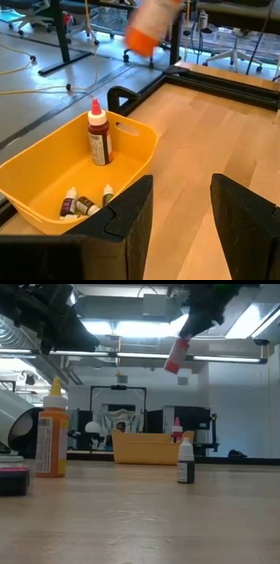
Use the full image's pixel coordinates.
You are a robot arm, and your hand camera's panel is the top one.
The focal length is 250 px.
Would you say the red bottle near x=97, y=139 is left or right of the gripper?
left

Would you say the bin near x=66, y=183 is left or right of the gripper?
left

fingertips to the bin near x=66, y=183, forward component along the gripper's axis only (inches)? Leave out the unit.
10.2

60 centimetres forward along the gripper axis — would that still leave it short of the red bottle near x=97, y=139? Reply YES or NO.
NO

